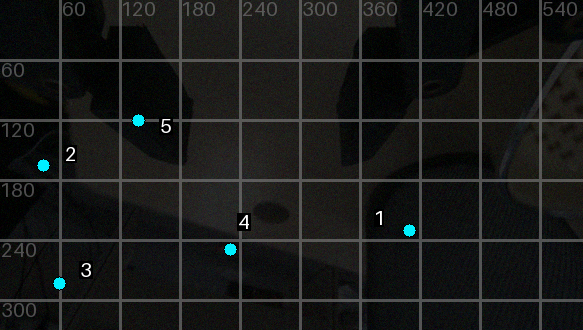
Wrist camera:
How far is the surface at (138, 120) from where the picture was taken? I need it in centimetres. 7.1 centimeters from the camera.
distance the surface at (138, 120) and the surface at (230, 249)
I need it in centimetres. About 178.4 centimeters apart.
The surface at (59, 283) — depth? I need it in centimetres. Roughly 122.4 centimeters.
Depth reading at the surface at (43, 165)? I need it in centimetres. About 140.4 centimeters.
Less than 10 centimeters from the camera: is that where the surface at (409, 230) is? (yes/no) No.
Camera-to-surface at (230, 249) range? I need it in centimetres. The surface at (230, 249) sits about 175.1 centimeters away.
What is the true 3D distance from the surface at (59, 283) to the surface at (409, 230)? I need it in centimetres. Somewhere around 148.9 centimeters.
